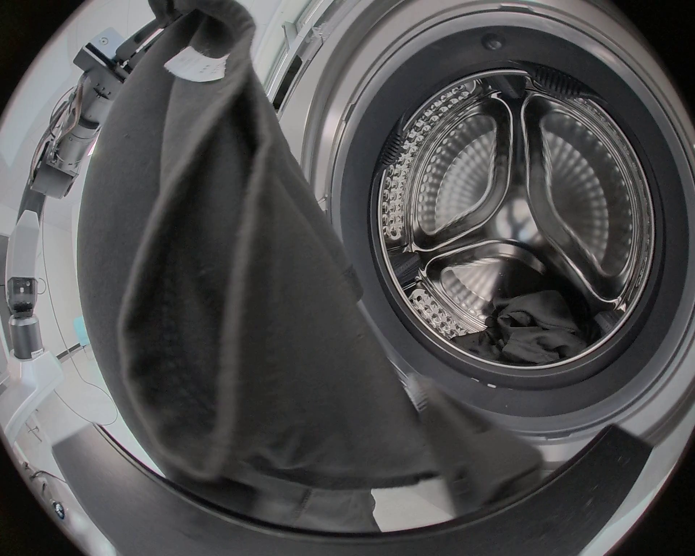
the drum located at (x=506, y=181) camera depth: 0.25 metres
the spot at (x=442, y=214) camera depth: 0.39 metres
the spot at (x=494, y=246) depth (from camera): 0.31 metres
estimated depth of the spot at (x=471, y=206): 0.33 metres
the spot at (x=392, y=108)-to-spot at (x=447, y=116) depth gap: 0.15 metres
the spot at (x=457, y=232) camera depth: 0.37 metres
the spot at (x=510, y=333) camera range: 0.17 metres
